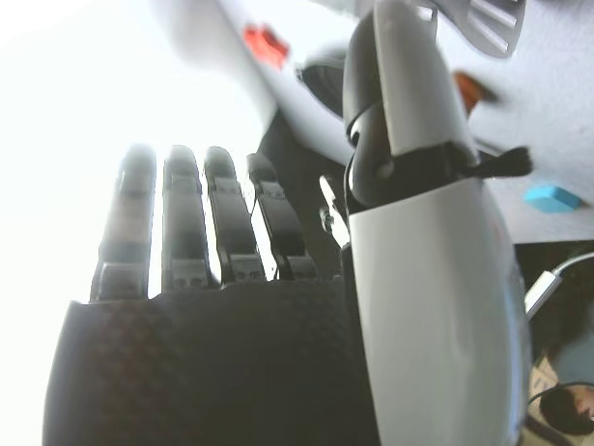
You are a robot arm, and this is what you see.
[INFO] the spot at pixel (333, 98) distance to camera: 41 cm
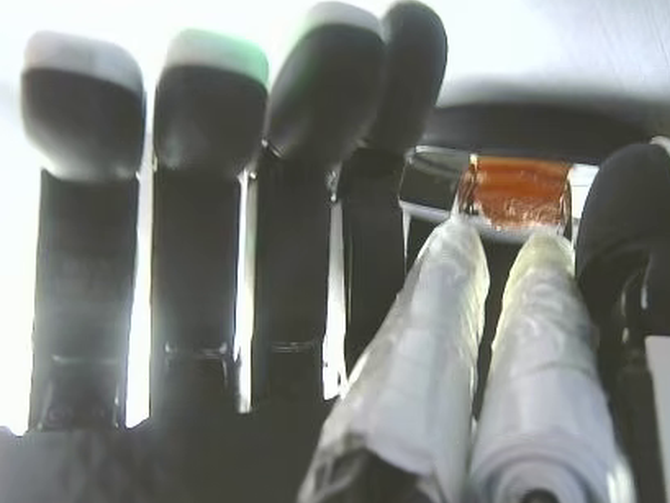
[INFO] the spot at pixel (656, 123) distance to camera: 18 cm
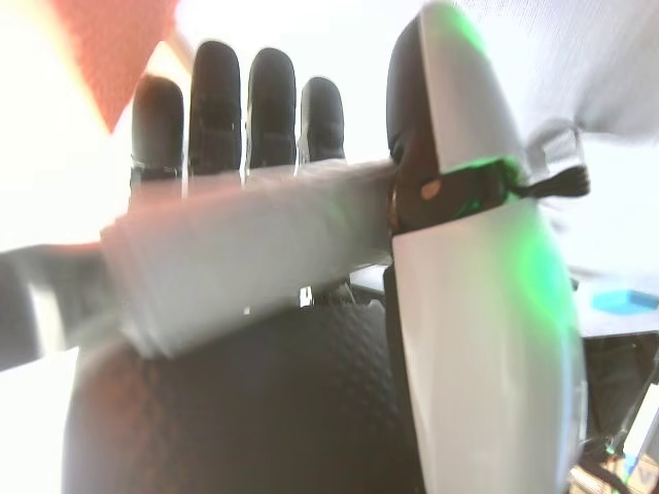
[INFO] the spot at pixel (234, 23) distance to camera: 16 cm
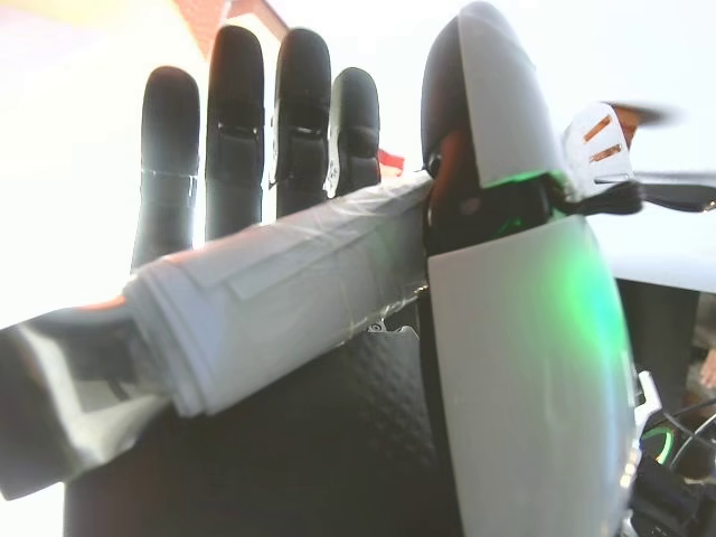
[INFO] the spot at pixel (663, 200) distance to camera: 33 cm
